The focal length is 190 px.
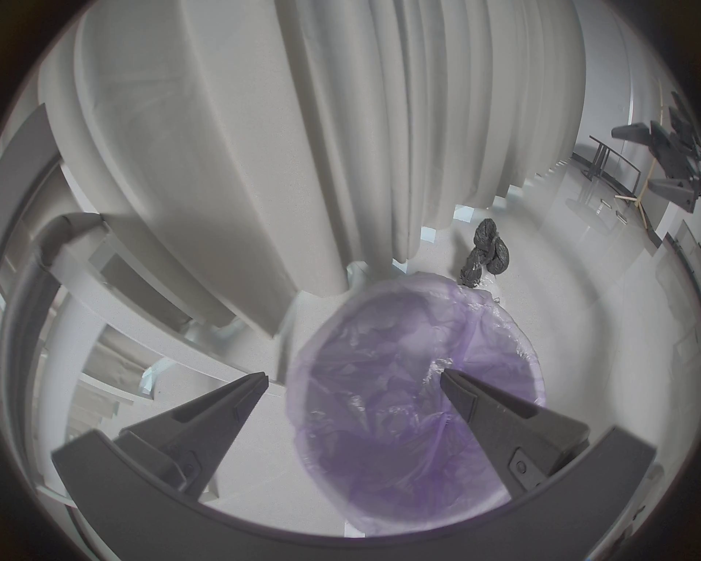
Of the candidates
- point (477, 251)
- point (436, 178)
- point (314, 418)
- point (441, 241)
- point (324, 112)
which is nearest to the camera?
point (314, 418)

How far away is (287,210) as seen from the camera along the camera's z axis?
0.983 ft

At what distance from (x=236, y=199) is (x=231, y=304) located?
0.183m

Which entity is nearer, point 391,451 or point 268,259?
point 391,451

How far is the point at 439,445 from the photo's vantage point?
16.5cm

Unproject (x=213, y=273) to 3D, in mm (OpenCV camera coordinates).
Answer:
(-217, -13, 264)

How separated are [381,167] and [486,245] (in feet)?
0.890

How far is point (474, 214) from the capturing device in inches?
26.00

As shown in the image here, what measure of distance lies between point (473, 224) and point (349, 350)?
0.704m

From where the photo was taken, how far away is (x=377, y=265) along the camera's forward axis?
0.491 meters

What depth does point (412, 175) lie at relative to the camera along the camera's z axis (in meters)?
0.331

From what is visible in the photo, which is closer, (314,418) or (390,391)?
(314,418)

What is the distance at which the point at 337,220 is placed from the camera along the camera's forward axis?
416 mm

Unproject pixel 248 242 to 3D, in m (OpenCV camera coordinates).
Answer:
(-0.187, -0.072, 0.322)

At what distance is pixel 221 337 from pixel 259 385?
20.55 inches

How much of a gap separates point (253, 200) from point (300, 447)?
1.165ft

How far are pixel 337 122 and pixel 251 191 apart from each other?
7.28 inches

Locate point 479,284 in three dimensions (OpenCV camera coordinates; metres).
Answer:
(0.300, 0.007, 0.383)

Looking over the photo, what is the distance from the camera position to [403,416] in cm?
20.0

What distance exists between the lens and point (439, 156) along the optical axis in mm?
402

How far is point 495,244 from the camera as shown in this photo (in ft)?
1.060

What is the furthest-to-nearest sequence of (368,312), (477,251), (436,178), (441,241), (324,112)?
(441,241), (436,178), (477,251), (324,112), (368,312)

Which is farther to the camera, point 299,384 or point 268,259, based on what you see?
point 268,259
